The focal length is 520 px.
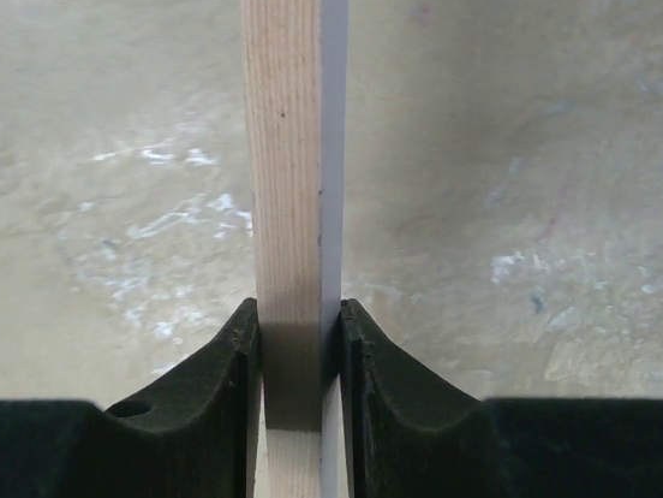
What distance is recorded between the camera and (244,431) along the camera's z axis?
9.7 cm

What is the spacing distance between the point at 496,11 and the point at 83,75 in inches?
5.36

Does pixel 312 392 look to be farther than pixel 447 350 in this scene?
No

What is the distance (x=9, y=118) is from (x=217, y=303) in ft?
0.347

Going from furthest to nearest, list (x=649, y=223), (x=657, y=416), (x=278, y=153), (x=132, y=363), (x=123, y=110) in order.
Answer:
(x=132, y=363) → (x=123, y=110) → (x=649, y=223) → (x=278, y=153) → (x=657, y=416)

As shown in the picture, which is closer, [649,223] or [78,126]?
[649,223]

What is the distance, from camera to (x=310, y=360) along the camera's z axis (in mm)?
111

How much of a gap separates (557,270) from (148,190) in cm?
14.5

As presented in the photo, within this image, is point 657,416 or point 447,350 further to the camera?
point 447,350

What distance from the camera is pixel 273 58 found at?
8.9cm

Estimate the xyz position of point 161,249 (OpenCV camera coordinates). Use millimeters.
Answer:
(-66, 0, 199)

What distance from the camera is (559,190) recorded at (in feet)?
0.530

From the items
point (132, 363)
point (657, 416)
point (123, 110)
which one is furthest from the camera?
point (132, 363)

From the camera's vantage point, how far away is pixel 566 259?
0.554ft

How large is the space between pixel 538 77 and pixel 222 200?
108mm

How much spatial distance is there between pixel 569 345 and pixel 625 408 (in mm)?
160

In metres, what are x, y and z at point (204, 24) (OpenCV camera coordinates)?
(-0.040, -0.071, 0.163)

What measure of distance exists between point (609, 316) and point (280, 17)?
0.145 metres

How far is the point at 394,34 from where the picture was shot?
153mm

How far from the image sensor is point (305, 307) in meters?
0.105

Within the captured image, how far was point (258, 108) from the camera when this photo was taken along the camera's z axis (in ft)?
0.301

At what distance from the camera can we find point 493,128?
15.8 centimetres

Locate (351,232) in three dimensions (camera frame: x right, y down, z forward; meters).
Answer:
(0.006, -0.006, 0.181)
